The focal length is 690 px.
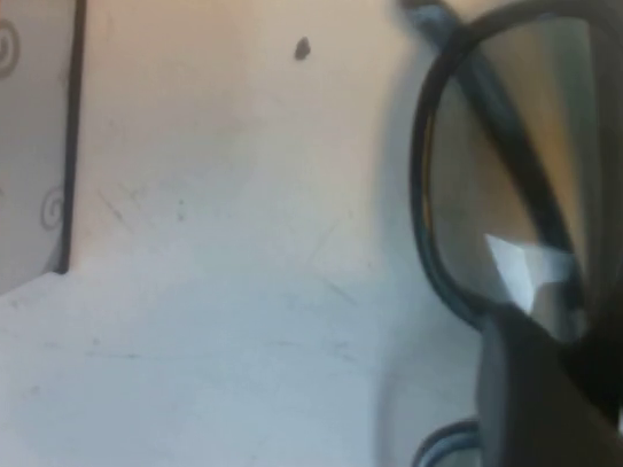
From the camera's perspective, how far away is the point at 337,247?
154mm

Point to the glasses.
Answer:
(518,160)

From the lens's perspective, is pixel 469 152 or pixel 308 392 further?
pixel 308 392

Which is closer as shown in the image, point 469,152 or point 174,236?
point 469,152

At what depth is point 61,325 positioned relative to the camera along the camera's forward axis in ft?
0.57

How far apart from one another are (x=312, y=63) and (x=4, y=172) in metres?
0.07

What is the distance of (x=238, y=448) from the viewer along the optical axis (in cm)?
17.1

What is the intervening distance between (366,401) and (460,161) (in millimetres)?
60

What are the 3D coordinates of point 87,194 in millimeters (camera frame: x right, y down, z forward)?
(-53, -9, 163)

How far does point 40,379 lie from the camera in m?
0.18

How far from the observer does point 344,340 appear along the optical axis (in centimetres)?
15.8

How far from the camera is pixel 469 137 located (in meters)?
0.14

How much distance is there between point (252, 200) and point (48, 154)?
0.147 ft

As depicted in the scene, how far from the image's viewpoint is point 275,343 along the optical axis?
162 millimetres

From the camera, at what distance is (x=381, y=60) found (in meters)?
0.14

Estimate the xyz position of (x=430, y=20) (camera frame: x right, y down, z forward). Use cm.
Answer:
(2.4, -4.3, 13.8)

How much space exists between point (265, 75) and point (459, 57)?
0.134 feet

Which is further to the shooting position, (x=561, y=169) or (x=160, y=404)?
(x=160, y=404)
